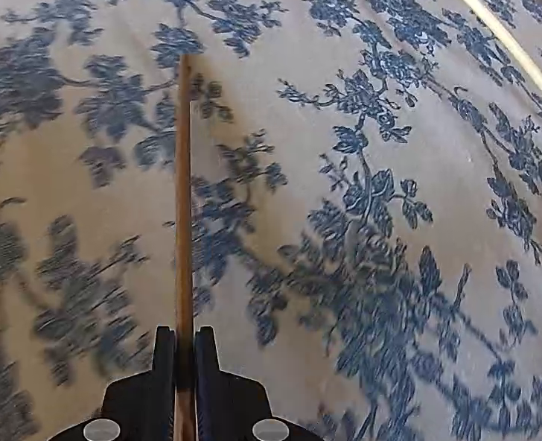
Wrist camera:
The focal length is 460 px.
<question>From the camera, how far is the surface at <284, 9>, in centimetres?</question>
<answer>~23.5 centimetres</answer>
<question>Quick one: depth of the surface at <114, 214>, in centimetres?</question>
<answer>~15.8 centimetres</answer>
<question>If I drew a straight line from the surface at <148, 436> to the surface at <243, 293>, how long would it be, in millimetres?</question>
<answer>~80 millimetres</answer>
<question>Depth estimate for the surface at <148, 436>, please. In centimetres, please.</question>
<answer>~7.8 centimetres</answer>
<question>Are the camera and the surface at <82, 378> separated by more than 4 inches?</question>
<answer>yes</answer>
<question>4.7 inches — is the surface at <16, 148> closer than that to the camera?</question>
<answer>no</answer>
